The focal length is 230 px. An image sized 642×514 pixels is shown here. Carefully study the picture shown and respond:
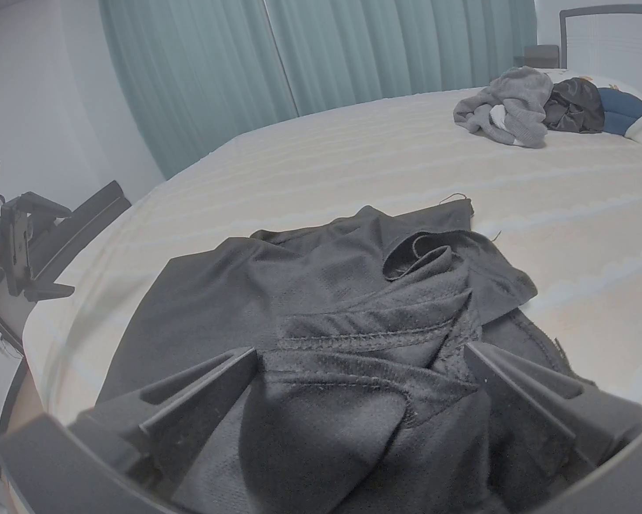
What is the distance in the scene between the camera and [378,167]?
0.31 metres

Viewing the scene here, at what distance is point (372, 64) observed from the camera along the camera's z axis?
42.89 inches

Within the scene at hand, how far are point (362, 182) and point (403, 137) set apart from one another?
0.646 ft

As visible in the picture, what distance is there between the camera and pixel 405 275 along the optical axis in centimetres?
12.2

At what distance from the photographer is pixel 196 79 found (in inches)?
53.11

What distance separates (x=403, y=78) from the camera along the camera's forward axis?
3.600 feet

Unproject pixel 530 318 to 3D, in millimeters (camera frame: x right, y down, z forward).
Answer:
(122, 40, 100)

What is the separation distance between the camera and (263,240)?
0.629 ft

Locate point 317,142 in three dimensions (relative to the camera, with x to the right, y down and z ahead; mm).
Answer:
(-15, -281, 524)

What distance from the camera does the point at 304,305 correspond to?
0.15 m

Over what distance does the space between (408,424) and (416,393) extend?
14mm

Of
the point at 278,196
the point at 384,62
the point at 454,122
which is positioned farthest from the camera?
the point at 384,62

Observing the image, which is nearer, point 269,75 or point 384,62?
point 384,62

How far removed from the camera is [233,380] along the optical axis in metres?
0.08

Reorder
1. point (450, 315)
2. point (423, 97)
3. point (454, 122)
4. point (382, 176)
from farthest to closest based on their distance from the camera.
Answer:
point (423, 97), point (454, 122), point (382, 176), point (450, 315)

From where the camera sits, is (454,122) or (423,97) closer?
(454,122)

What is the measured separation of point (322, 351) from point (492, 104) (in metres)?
0.52

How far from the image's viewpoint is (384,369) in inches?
3.34

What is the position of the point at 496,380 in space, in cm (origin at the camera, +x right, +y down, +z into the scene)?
(5.8, 4.4, 5.9)

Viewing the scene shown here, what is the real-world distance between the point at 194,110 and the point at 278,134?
1.33m

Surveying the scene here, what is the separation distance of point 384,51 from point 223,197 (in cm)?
137.5

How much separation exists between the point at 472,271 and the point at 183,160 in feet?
7.99

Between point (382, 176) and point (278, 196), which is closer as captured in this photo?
point (382, 176)
